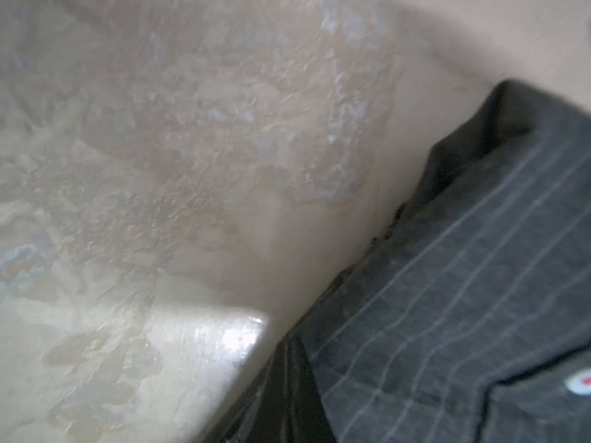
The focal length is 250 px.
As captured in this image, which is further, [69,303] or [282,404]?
[69,303]

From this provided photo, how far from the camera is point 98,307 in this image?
0.106 meters

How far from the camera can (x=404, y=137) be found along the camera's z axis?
0.356 ft

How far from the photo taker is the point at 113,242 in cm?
10.2

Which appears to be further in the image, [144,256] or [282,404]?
[144,256]

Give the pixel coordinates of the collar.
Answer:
(505,237)

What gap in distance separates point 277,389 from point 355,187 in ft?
0.252

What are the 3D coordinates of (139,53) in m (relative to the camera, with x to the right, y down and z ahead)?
(-0.059, -0.060, 0.091)

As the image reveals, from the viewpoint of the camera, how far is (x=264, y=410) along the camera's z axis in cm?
6.4

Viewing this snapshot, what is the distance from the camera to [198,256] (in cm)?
10.7

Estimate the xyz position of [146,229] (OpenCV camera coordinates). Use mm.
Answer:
(-63, 3, 102)

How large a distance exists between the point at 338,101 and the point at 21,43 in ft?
0.392

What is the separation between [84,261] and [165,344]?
4.8 centimetres

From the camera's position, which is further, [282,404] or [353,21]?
[353,21]

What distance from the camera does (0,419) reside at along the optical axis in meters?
0.109

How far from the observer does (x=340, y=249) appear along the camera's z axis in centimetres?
11.4

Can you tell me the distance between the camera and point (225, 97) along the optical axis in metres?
0.097
